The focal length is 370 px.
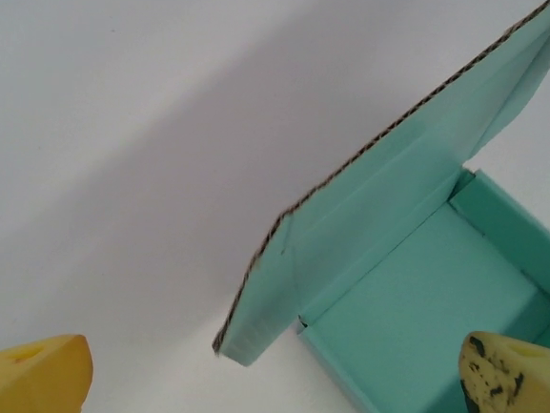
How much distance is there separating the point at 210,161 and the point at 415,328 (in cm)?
17.8

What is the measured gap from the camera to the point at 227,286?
0.242 meters

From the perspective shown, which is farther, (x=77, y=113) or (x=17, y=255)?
(x=77, y=113)

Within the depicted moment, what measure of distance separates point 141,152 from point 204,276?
10.4 centimetres

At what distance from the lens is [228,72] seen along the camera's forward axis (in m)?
0.298

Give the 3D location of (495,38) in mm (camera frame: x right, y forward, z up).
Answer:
(185, 317, 141)

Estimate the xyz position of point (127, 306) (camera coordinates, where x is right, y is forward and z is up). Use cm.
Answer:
(-9.5, 23.6, -6.4)

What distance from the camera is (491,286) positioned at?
0.246 m

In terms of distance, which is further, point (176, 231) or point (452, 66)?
point (452, 66)

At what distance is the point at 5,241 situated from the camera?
0.812 ft

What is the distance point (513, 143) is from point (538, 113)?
36 millimetres

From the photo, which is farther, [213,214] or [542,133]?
[542,133]

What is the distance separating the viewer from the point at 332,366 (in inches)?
8.59

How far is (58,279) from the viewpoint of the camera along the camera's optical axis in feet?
0.788

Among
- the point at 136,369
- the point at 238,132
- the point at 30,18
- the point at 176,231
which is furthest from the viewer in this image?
the point at 30,18

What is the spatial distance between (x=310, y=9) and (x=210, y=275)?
23.9 centimetres

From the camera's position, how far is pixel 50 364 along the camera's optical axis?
8.1 centimetres

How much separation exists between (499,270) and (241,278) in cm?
17.2

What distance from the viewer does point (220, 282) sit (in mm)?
242

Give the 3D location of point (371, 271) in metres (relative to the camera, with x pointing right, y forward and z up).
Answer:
(0.064, 0.247, -0.043)

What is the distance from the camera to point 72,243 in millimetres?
248

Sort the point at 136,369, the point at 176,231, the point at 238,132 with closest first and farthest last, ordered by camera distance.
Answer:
the point at 136,369, the point at 176,231, the point at 238,132

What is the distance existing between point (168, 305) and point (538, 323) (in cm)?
23.8
